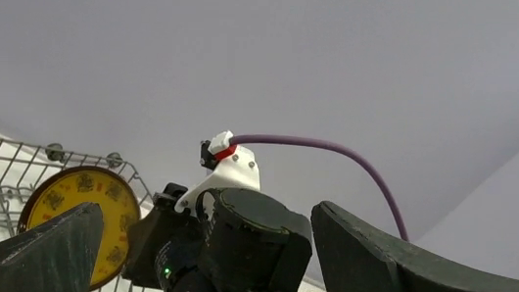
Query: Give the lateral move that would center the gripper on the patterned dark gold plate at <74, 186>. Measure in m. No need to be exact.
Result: About 0.17m left, I think.
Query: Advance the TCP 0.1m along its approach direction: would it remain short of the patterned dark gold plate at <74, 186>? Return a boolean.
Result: true
